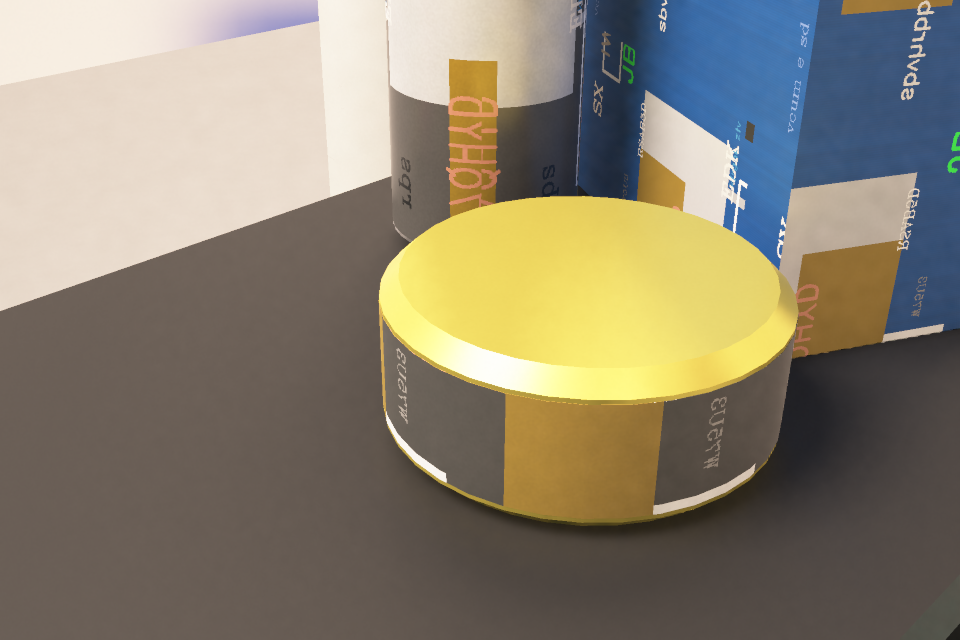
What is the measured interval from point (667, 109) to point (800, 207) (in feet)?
0.195

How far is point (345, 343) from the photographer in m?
0.274

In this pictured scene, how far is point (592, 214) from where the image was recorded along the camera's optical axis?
256 mm

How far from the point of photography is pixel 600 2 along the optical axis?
1.063ft

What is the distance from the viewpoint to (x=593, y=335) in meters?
0.208

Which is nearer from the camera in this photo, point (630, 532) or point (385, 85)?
point (630, 532)

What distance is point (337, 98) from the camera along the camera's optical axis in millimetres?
503

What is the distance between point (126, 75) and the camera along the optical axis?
15.315ft

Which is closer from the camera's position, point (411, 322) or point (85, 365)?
point (411, 322)

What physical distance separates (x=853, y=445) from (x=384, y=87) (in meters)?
0.304

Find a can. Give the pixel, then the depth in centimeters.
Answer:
(585, 358), 20.1 centimeters

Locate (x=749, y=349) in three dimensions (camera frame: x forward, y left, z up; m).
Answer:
(0.207, -0.049, -0.005)

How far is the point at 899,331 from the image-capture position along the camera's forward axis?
10.82 inches

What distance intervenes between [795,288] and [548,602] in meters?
0.102

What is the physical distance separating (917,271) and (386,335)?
130mm

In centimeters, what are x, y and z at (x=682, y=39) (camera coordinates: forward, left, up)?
(28.1, -5.0, 6.9)

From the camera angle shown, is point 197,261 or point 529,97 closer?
point 529,97

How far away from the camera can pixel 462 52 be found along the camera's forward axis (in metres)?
0.280
